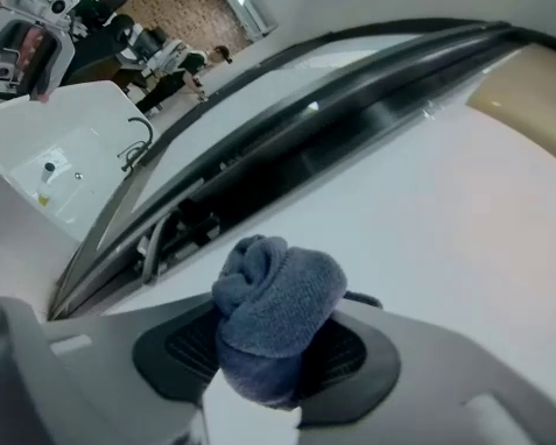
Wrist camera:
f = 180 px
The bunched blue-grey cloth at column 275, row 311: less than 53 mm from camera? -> no
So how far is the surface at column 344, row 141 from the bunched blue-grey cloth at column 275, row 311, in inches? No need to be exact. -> 9 in
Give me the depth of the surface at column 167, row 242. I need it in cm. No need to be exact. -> 25 cm
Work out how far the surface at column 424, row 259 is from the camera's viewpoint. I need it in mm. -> 123 mm
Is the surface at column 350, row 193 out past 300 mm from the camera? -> no
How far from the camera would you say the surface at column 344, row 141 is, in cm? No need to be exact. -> 22 cm
